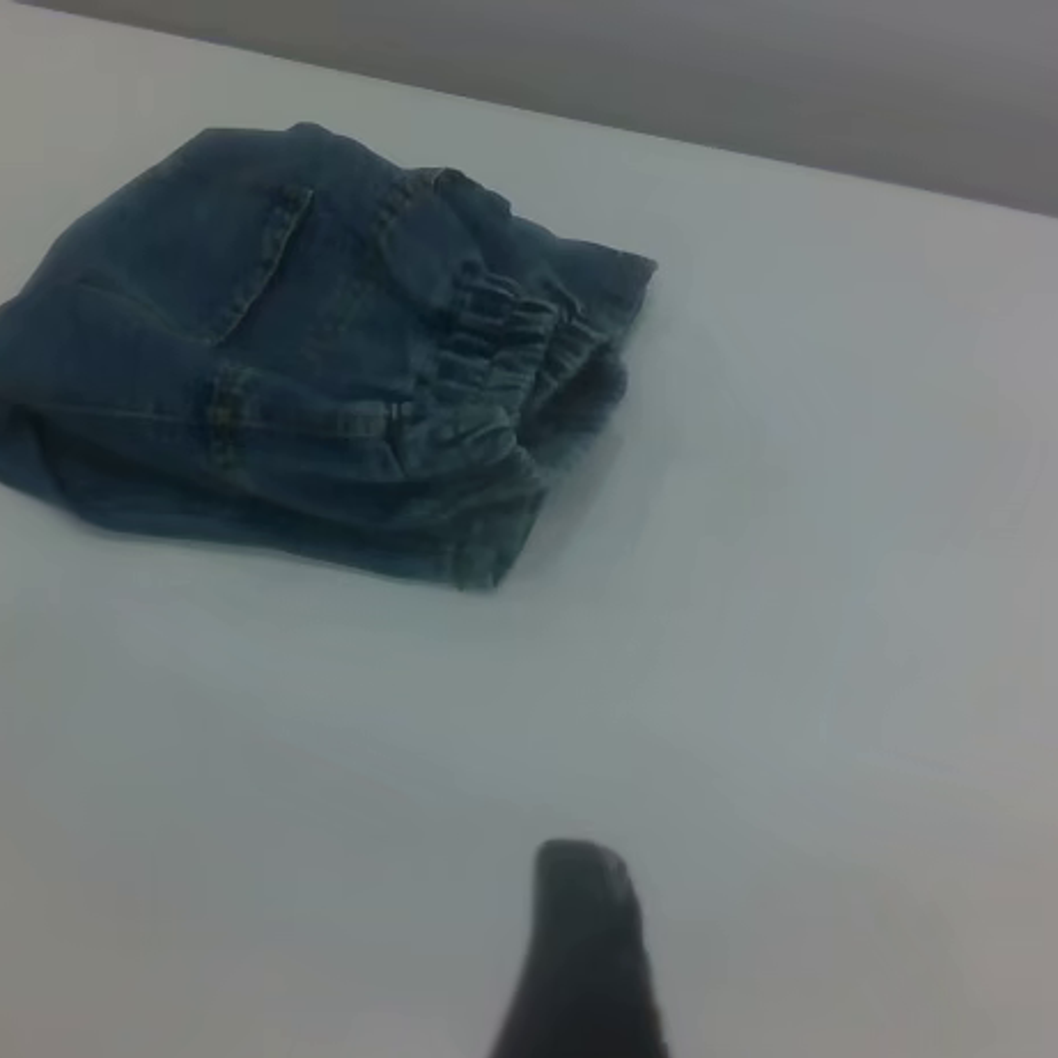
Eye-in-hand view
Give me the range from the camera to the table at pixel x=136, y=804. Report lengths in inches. approx. 19.8in
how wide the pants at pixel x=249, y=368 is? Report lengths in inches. approx. 10.0in
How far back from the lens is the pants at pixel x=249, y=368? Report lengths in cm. approx. 56.1cm
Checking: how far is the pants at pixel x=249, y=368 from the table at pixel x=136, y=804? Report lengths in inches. approx. 7.0in
